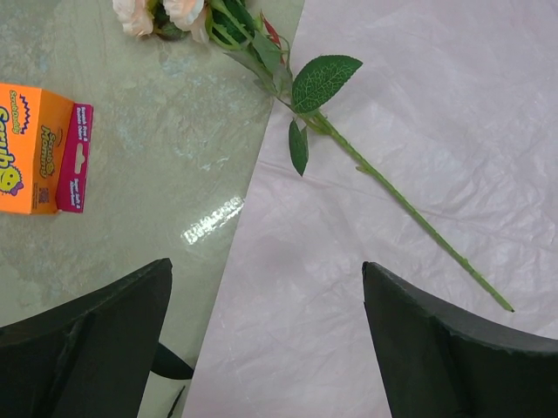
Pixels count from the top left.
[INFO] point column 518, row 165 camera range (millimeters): 293
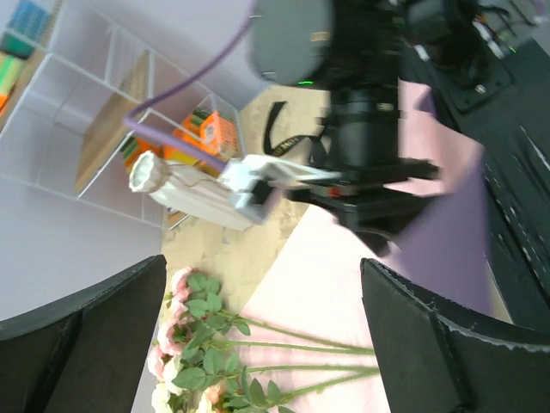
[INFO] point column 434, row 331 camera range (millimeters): 80
